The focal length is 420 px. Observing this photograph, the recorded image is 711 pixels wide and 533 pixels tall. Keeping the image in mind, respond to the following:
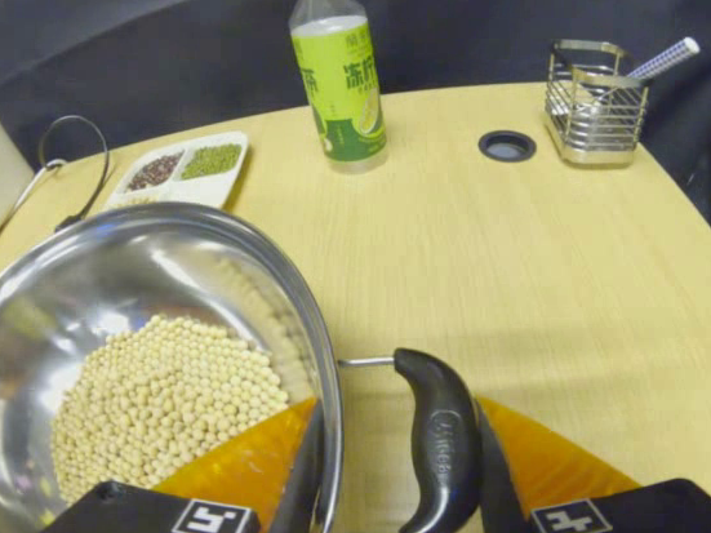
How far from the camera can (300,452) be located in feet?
0.360

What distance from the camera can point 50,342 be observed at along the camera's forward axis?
232 millimetres

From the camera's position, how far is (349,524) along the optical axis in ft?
0.572

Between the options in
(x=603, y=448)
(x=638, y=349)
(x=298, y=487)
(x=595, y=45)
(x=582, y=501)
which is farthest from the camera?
(x=595, y=45)

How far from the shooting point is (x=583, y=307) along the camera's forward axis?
237 millimetres

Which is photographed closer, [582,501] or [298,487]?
[582,501]

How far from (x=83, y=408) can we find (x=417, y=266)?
25.5 centimetres

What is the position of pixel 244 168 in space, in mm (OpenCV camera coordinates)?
(-119, -116, 420)

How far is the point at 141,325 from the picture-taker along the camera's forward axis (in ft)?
0.838

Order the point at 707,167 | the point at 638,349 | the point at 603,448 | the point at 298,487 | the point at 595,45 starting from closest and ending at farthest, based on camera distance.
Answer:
the point at 298,487
the point at 603,448
the point at 638,349
the point at 595,45
the point at 707,167

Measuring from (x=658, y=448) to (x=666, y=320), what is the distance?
0.098 m

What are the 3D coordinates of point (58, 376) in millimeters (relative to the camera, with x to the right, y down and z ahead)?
(-209, 89, 228)

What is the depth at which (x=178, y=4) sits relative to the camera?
44.9 centimetres

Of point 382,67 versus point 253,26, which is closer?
point 253,26

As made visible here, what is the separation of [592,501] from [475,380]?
15.7cm

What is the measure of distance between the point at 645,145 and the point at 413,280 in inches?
26.90

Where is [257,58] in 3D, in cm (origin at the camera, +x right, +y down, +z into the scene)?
(-15.2, -34.4, 53.5)

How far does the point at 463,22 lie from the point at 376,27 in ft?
0.425

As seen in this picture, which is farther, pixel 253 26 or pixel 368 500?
pixel 253 26

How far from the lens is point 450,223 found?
1.025 feet

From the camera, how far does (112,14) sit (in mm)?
441

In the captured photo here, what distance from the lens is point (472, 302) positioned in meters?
0.259

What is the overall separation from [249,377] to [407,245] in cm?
15.7
